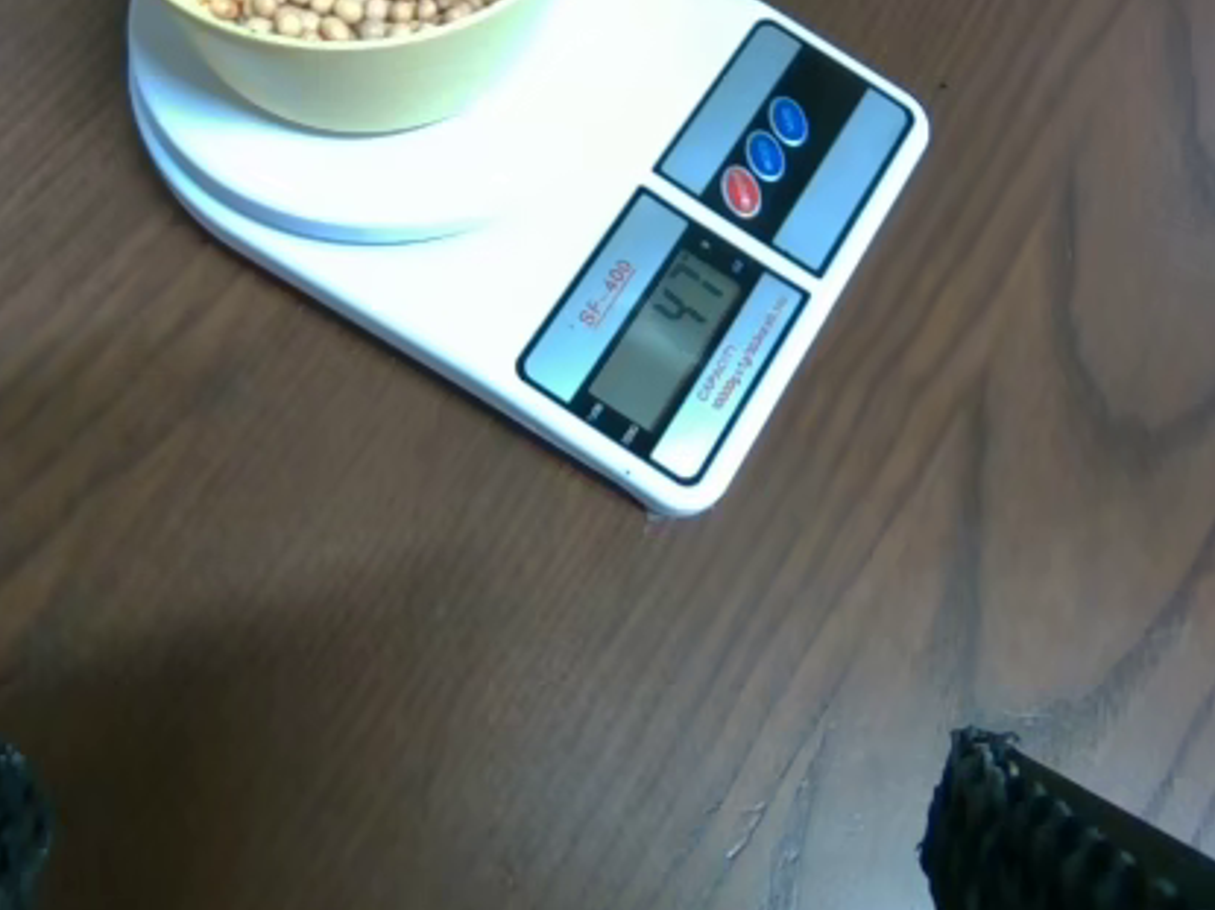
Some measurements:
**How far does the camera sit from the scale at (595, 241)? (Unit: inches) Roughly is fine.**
Maybe 10 inches.

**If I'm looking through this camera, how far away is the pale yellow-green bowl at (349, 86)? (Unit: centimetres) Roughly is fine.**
Close to 22 centimetres.

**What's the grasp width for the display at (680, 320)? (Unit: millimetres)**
Around 20 millimetres, I'd say.

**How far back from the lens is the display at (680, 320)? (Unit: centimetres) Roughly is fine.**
That's 25 centimetres.

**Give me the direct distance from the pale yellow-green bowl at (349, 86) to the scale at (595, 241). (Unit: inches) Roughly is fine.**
Roughly 3 inches in a straight line.

